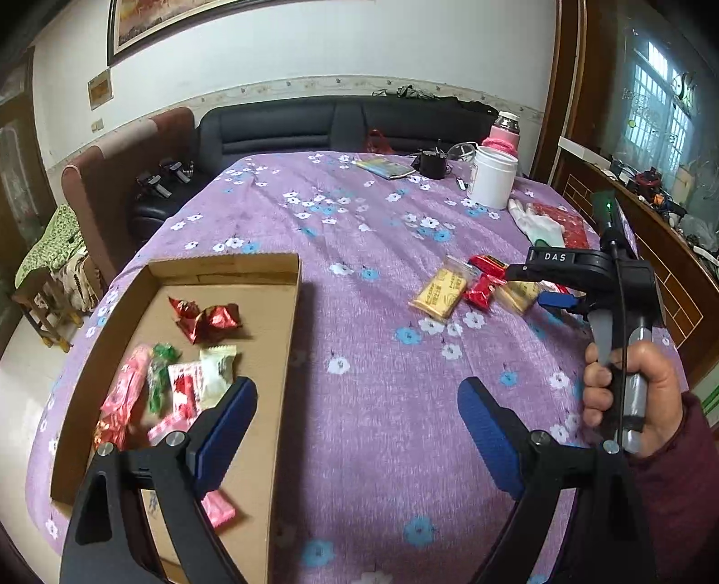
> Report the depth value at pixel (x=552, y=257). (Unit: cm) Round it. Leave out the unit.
20
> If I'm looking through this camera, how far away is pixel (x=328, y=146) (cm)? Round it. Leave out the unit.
133
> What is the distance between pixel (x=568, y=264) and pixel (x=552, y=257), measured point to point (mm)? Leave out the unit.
19
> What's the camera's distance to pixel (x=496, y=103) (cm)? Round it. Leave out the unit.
133
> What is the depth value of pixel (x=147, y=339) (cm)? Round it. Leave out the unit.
23
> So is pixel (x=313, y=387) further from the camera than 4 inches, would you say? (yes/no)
Yes
